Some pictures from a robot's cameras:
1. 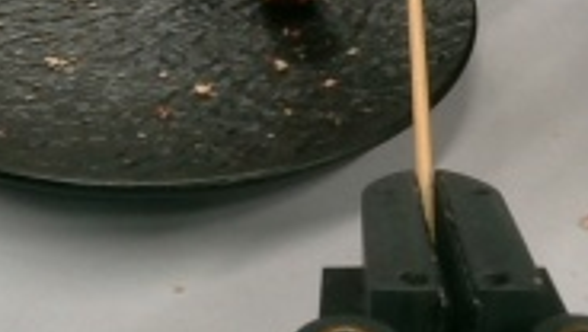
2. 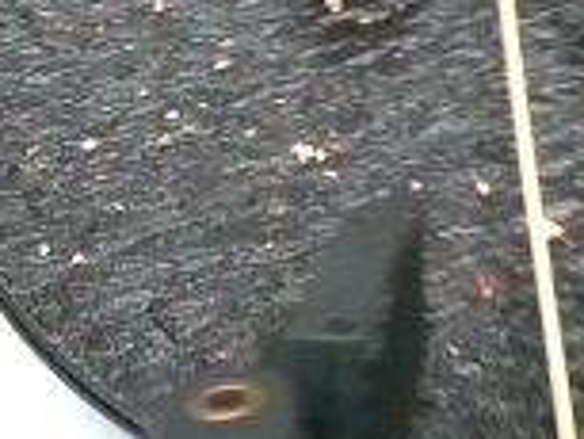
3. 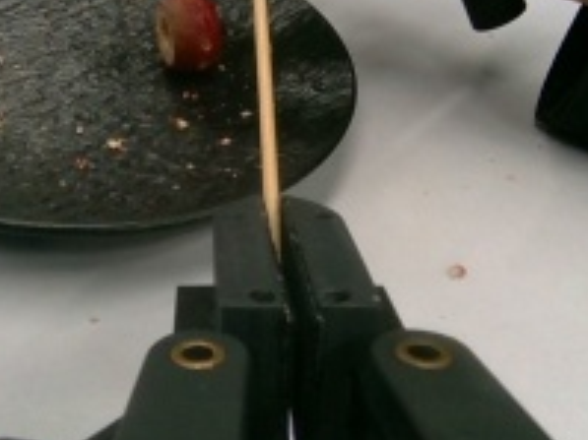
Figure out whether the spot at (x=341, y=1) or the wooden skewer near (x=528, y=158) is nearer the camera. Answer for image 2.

the wooden skewer near (x=528, y=158)

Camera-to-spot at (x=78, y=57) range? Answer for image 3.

approx. 25.0 cm

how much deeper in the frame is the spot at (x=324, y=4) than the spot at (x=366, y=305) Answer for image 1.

approx. 17.5 cm

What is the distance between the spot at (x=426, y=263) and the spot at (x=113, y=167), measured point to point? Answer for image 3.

approx. 10.8 cm

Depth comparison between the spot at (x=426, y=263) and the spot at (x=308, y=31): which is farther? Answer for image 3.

the spot at (x=308, y=31)

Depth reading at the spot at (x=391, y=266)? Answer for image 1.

approx. 8.1 cm

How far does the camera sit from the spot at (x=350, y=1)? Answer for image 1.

approx. 25.4 cm

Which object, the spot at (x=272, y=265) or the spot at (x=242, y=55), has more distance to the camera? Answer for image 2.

the spot at (x=242, y=55)

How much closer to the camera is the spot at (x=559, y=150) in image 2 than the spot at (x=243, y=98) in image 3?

9.8 cm

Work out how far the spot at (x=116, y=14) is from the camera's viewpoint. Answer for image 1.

approx. 24.3 cm

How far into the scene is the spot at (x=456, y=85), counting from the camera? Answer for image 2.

approx. 16.2 cm

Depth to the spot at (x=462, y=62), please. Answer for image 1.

approx. 21.3 cm

